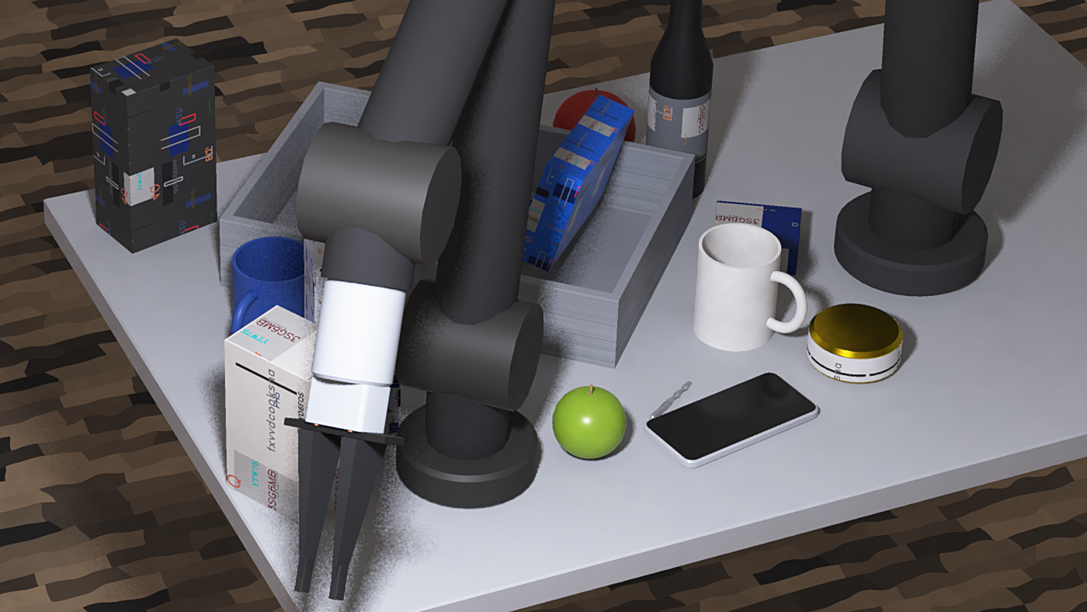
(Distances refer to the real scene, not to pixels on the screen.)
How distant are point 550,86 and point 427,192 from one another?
2175 millimetres

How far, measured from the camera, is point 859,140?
3.189 metres

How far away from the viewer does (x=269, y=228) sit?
315.8 centimetres

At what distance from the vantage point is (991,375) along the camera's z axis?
10.298 feet

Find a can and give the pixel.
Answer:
(854, 343)

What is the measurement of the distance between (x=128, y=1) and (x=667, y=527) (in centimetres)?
218.6

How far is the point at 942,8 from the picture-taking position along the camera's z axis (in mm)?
3072

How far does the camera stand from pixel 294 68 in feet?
15.686

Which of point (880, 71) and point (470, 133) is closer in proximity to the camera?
point (470, 133)

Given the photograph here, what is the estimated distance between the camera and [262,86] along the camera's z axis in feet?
15.548

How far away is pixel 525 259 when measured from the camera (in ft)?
10.386

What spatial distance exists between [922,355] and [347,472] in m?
0.726

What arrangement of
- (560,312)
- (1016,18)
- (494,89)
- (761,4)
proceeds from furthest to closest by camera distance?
(761,4), (1016,18), (560,312), (494,89)

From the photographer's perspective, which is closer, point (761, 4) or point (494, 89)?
point (494, 89)

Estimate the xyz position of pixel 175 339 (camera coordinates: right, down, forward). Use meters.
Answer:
(-0.333, 0.030, 3.139)

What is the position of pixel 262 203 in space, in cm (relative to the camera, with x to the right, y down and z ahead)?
(-26.4, -9.6, 325.1)

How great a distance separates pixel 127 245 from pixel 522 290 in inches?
15.70

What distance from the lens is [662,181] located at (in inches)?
130.14
